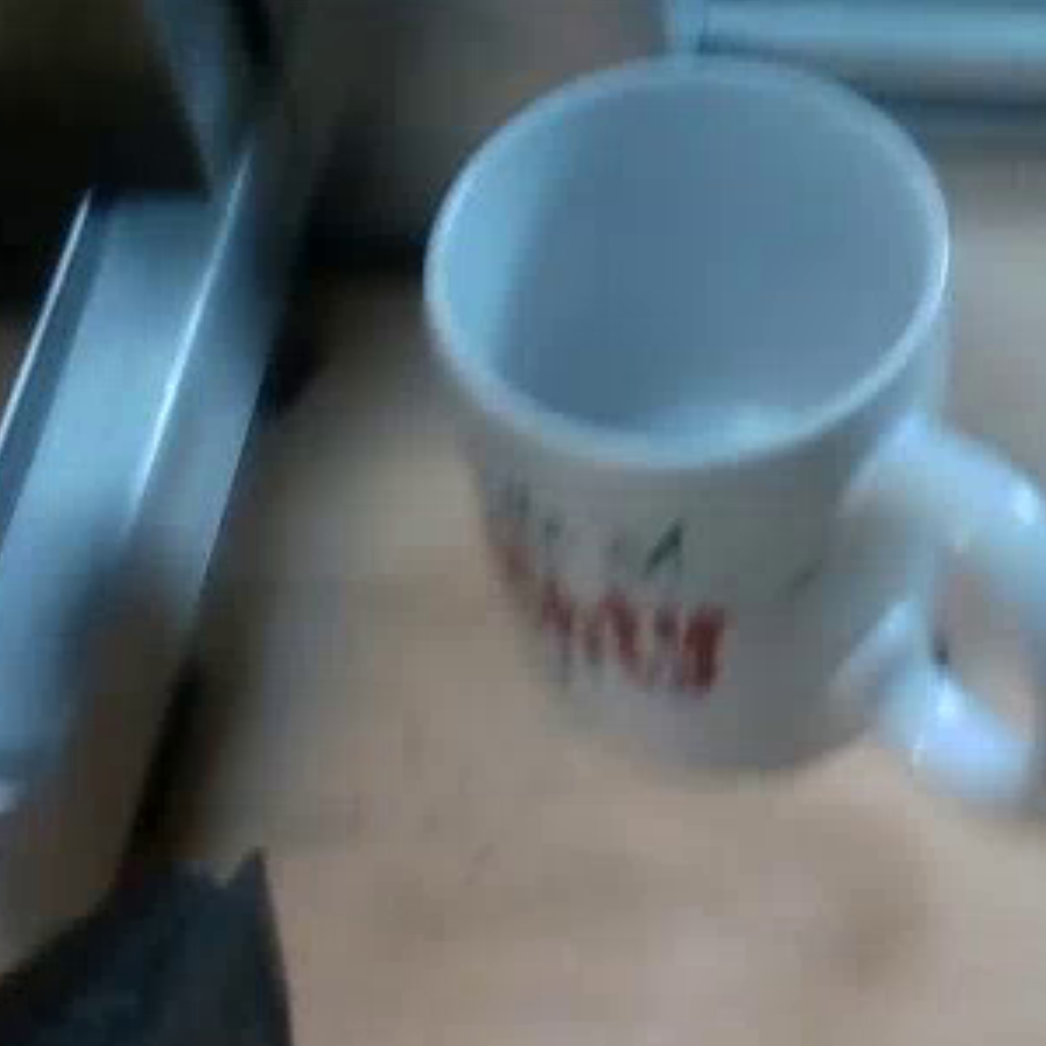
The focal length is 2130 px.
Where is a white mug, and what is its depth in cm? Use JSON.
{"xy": [687, 267], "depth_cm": 38.4}
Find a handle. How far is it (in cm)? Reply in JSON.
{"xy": [928, 484], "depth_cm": 32.0}
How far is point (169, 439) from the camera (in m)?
0.373
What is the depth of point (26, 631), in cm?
34.4
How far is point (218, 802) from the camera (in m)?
0.386
